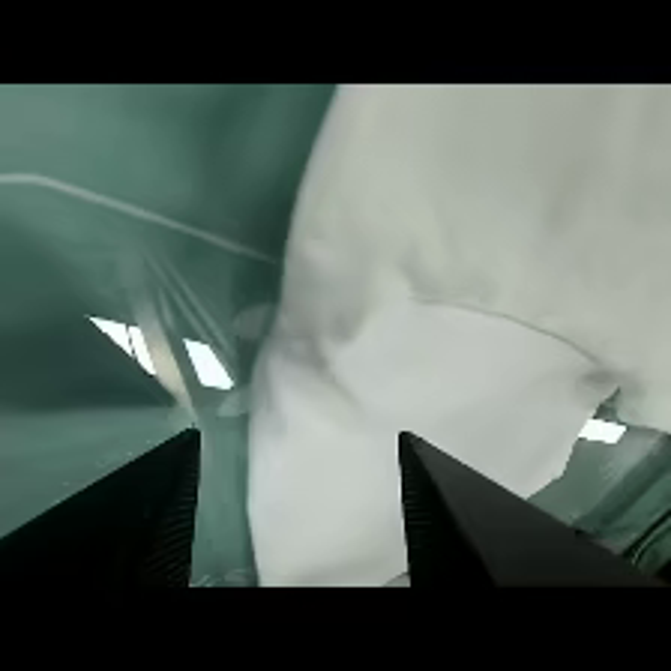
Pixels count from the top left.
Compute the depth of the spot at pixel <142, 112> in camera coordinates. Give it in cm.

12.5

How much is the distance from the spot at pixel <142, 112> to the spot at pixel <238, 271> (cm)?

4.5

Estimate the extra distance from the camera to the spot at pixel <217, 360> compared with the spot at pixel <28, 166>. Give it in cm.

5.7

Estimate depth: the spot at pixel <172, 175>. Give it in cm.

13.6

